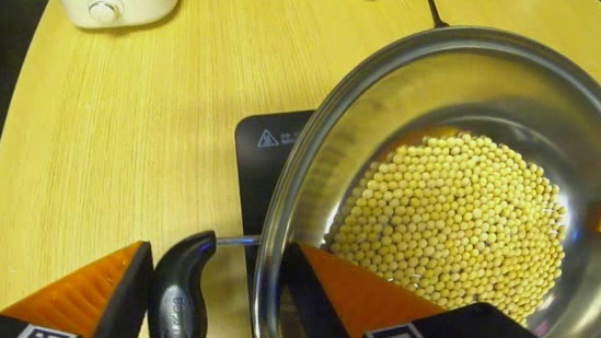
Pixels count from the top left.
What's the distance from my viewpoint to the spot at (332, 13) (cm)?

~34.7 cm

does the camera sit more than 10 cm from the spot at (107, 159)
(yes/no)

Yes

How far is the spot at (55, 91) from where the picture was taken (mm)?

~273 mm

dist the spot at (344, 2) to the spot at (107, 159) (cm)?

~31.3 cm

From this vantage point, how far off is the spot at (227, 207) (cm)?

~26.1 cm

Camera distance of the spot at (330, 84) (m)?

~0.312 m

